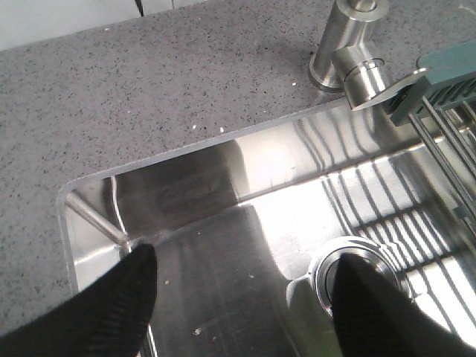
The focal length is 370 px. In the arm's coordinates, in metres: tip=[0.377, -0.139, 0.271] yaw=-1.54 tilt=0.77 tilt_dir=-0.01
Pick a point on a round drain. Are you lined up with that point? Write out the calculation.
Round drain: pixel (323, 268)
Going straight down, the gripper lands at: (207, 298)
Error right in the picture ≈ 0.154 m
Error up in the picture ≈ 0.039 m
Picture right, in the arm's axes = (cos(yaw), sin(yaw)) = (cos(-1.54), sin(-1.54)) = (0.031, -1.000)
Picture up, in the arm's axes = (-sin(yaw), cos(yaw)) = (1.000, 0.031)
Move = error right × picture right + error up × picture up = 0.154 × (0.031, -1.000) + 0.039 × (1.000, 0.031) = (0.044, -0.153) m
New position = tip + move = (0.377, -0.139) + (0.044, -0.153) = (0.421, -0.292) m
Distance to move = √(0.044² + (-0.153)²) = 0.159 m
Lined up (within 0.02 m)? 0.159 ≥ 0.02, so no
